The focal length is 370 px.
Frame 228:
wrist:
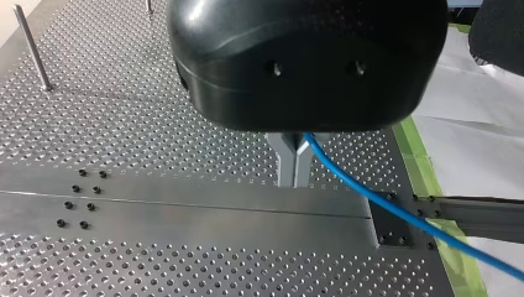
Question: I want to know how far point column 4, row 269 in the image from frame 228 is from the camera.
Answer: Somewhere near 46 centimetres.

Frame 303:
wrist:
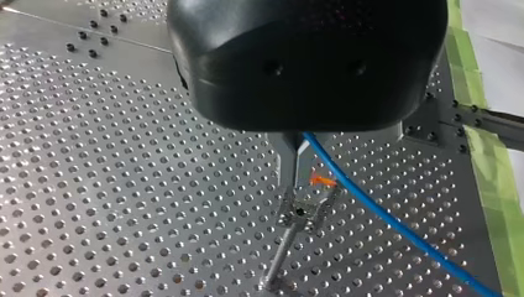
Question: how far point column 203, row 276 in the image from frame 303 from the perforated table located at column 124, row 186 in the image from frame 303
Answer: Estimated: 13 centimetres.

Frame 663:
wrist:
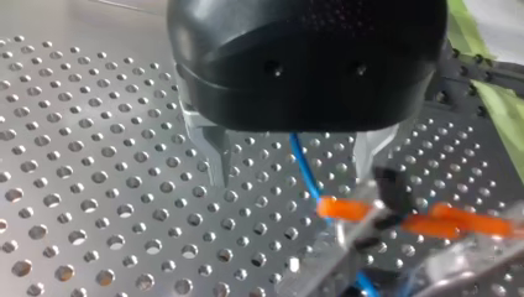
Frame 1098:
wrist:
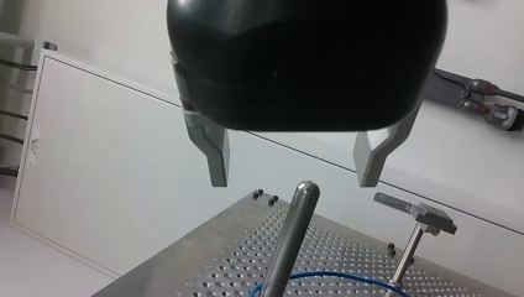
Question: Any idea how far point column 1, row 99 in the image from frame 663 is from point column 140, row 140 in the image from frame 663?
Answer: ~9 centimetres

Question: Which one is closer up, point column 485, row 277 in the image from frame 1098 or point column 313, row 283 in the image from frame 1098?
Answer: The nearer one is point column 313, row 283 in the image from frame 1098.

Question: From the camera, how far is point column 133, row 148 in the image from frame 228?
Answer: Estimated at 62 centimetres.

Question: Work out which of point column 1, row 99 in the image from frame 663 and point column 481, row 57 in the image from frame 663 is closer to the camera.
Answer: Point column 1, row 99 in the image from frame 663 is closest.

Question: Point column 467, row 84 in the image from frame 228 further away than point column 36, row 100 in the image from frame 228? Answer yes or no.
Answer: Yes.

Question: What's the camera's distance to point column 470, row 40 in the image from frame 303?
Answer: Close to 67 centimetres.

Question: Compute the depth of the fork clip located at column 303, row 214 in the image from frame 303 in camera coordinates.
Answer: Around 25 centimetres.

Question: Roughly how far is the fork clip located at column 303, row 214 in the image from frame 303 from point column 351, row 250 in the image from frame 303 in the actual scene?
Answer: Roughly 15 centimetres.

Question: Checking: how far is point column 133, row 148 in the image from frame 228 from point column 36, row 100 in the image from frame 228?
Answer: I'd say 21 centimetres.

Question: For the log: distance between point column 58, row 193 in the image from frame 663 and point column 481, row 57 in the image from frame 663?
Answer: It comes to 43 centimetres.

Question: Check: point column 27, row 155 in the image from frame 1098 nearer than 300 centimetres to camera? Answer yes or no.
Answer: Yes.

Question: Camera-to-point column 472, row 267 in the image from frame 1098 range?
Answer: Roughly 102 centimetres from the viewpoint.

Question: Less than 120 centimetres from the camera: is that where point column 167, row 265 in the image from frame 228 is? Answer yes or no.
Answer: Yes.

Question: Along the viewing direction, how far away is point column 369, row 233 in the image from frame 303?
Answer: The camera is 39 centimetres from point column 369, row 233 in the image from frame 303.

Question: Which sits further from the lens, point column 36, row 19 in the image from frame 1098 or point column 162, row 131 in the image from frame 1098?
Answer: Point column 36, row 19 in the image from frame 1098 is more distant.

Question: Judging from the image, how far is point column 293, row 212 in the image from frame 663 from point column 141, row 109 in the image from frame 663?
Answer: Around 13 centimetres, point to point.

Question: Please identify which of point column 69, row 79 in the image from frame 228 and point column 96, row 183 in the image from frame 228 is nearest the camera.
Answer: Point column 96, row 183 in the image from frame 228 sits closer.

